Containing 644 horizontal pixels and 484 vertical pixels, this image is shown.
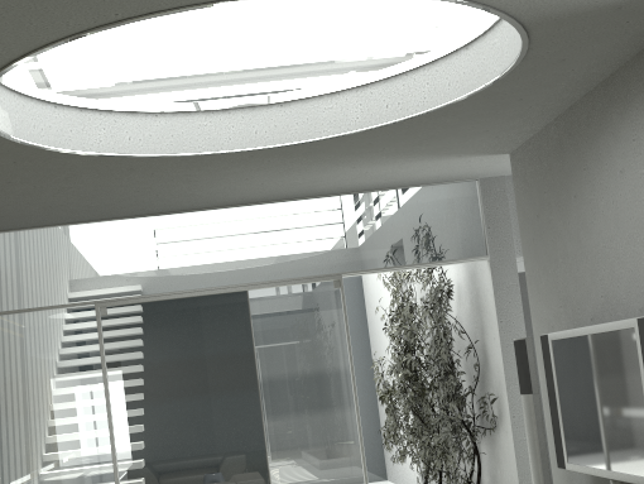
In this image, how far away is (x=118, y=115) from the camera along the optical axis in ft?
19.9

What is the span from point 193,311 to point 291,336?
0.72 meters

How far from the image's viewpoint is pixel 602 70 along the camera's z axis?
18.5ft

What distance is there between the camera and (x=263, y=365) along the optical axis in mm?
7995

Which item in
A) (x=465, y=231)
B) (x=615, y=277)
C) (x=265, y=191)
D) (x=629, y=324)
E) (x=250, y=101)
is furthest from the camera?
(x=465, y=231)

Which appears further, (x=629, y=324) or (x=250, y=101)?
(x=250, y=101)

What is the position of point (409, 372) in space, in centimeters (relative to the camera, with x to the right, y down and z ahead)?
(75, 112, 962)

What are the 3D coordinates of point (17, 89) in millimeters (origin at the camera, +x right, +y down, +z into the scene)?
(-1485, -742, 5460)

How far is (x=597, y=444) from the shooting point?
5758 mm

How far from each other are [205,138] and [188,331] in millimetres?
2088

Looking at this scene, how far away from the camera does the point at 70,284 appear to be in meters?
7.96

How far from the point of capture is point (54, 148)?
5.70 metres

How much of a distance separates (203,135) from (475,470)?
14.6ft

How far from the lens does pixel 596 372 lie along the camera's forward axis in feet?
18.6

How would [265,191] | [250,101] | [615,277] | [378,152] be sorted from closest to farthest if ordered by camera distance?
[615,277] < [250,101] < [378,152] < [265,191]

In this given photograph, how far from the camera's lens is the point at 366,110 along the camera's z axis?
622cm

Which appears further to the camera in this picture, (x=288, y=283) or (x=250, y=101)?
(x=288, y=283)

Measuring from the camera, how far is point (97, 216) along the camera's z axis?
7902 millimetres

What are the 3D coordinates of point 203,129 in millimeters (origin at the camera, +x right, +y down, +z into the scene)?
(-662, -625, 6302)

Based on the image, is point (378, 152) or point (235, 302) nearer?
point (378, 152)

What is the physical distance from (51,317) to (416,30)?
12.2ft

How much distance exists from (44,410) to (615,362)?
165 inches

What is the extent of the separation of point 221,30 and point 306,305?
3.30m
